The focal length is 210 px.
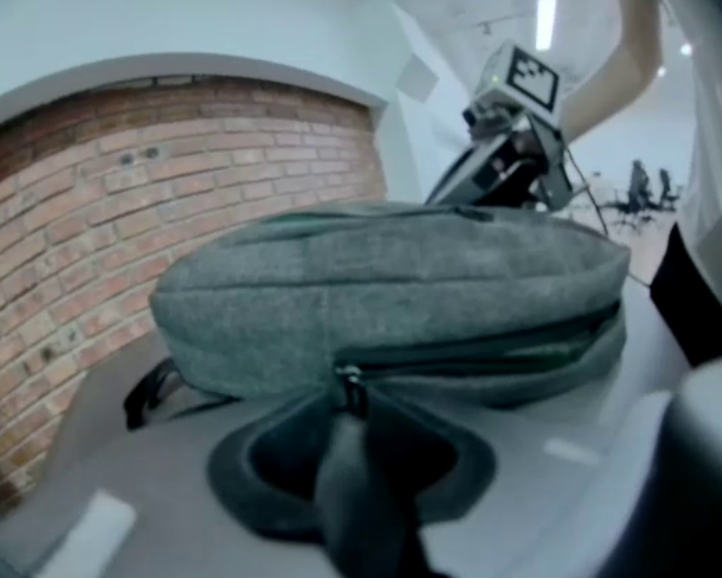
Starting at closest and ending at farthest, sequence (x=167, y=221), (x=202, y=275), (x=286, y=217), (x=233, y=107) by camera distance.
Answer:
(x=202, y=275) < (x=286, y=217) < (x=167, y=221) < (x=233, y=107)

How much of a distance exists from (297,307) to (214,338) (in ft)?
0.207

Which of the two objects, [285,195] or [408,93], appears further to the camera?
[408,93]

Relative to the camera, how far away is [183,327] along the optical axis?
115 millimetres

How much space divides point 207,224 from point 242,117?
1.240 feet

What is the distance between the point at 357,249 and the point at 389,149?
1.163 m

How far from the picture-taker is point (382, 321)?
0.104m

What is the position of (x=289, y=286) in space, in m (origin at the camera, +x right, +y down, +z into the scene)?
(-0.038, -0.001, 0.106)

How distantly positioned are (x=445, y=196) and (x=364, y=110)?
1156 mm

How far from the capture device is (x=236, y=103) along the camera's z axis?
46.5cm

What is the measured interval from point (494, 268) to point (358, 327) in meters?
0.072

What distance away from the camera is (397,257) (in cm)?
10.4

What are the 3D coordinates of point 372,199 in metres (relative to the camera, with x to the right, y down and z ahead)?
(0.064, -0.463, 1.023)

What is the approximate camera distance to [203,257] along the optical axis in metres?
0.130

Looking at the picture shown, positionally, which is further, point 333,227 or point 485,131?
point 485,131

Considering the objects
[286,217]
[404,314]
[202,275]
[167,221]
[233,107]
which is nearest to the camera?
[404,314]

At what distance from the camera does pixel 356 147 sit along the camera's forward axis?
89.8 cm

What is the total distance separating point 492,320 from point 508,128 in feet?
0.577

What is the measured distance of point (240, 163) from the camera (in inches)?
20.55

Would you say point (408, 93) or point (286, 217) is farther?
point (408, 93)

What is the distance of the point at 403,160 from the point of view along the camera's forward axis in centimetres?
99.3

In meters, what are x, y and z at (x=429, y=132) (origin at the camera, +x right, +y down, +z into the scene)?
(0.436, -0.962, 1.077)

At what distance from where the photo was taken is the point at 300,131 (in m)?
0.663
